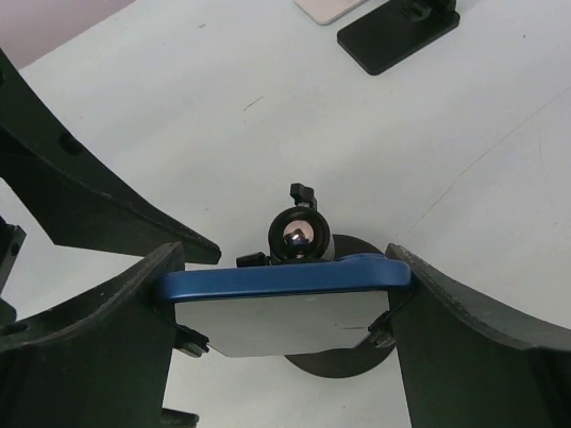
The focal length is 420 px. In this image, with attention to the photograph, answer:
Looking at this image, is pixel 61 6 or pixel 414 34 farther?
pixel 61 6

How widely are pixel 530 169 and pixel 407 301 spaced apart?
0.969 ft

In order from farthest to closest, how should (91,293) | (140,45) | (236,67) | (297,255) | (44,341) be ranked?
(140,45) → (236,67) → (297,255) → (91,293) → (44,341)

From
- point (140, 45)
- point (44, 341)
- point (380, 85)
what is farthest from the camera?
point (140, 45)

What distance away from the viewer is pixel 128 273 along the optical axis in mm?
113

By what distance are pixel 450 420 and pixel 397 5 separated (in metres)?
0.446

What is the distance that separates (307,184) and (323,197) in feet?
0.065

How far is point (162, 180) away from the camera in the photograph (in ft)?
1.346

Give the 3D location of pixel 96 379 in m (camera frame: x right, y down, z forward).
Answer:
(-0.036, 0.032, 0.080)

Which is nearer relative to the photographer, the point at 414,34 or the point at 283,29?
the point at 414,34

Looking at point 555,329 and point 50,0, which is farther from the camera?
point 50,0

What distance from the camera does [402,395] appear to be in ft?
0.983

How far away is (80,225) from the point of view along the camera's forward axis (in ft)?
0.561

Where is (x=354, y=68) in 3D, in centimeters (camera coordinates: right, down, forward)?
(7.1, -15.0, 42.3)

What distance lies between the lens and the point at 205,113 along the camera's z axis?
17.09 inches

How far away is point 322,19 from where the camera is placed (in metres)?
0.450

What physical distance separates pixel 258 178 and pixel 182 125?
0.361 ft

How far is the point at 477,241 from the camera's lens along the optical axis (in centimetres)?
33.4

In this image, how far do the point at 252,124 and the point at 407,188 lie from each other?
0.542 feet

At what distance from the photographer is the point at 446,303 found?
9.1cm

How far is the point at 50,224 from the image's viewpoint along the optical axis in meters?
0.173

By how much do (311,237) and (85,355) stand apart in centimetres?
11.1

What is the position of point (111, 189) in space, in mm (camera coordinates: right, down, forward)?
(-66, -9, 157)
